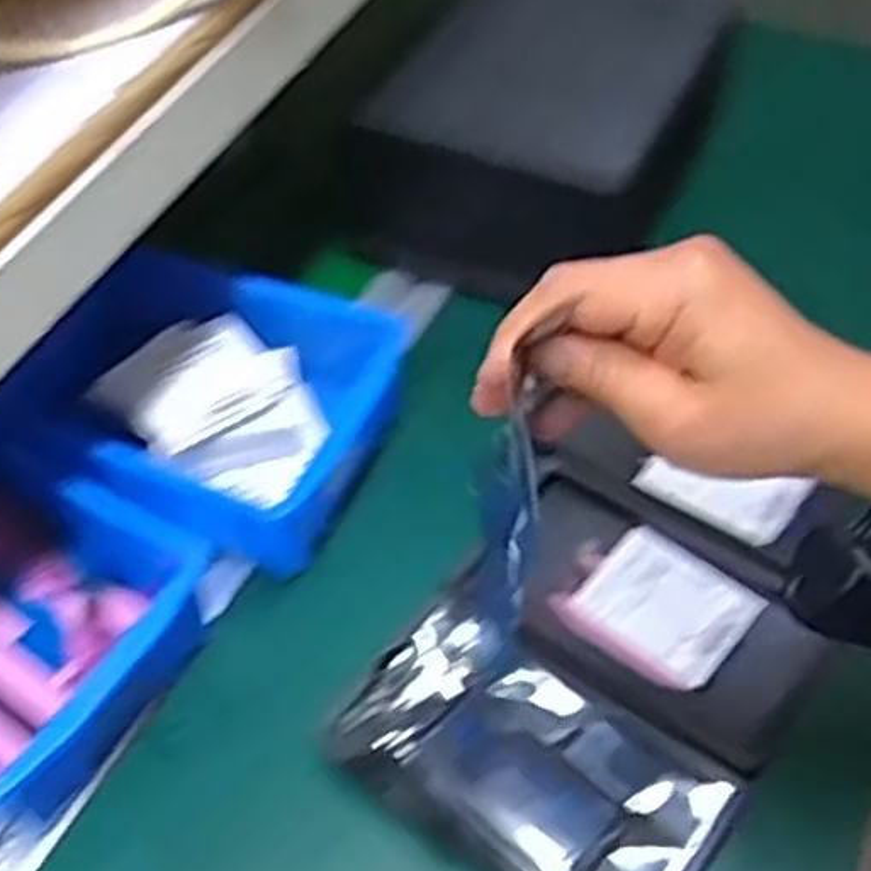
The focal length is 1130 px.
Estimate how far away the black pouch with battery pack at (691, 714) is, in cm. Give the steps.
Edges: (531, 554), (794, 713)
Physical span ~ 14.3 cm
Span in the image = sqrt((794 - 531)**2 + (713 - 554)**2) = 307 px
Distance = focal length * physical span / span in the image = 1130 * 14.3 / 307 = 52.6 cm
